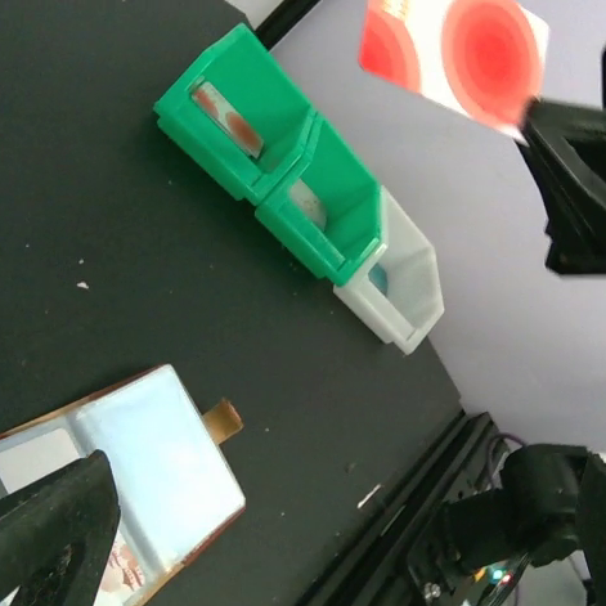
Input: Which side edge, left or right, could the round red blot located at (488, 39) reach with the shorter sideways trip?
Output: Right.
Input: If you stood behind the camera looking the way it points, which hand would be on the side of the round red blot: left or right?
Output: Right.
